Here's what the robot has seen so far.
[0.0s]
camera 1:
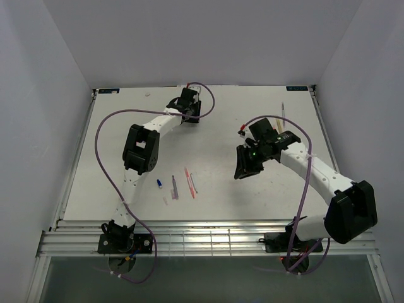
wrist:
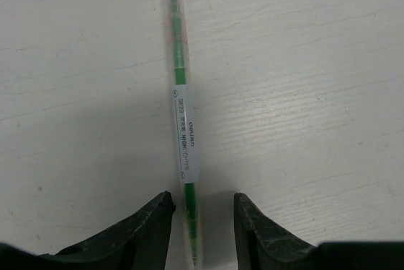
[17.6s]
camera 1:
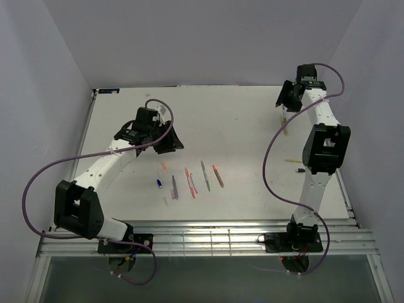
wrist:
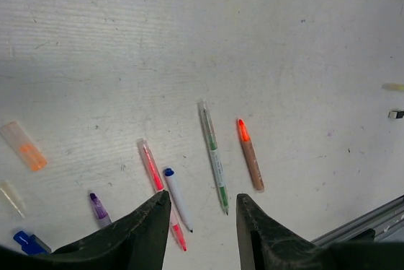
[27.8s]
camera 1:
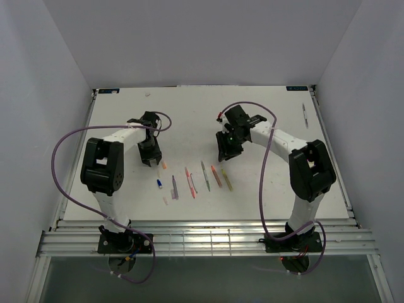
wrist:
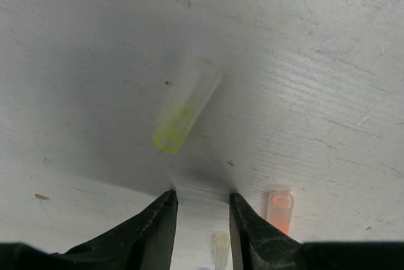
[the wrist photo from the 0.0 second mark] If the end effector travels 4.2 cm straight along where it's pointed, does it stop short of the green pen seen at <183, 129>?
No
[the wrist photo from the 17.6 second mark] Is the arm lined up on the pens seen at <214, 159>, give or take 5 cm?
No
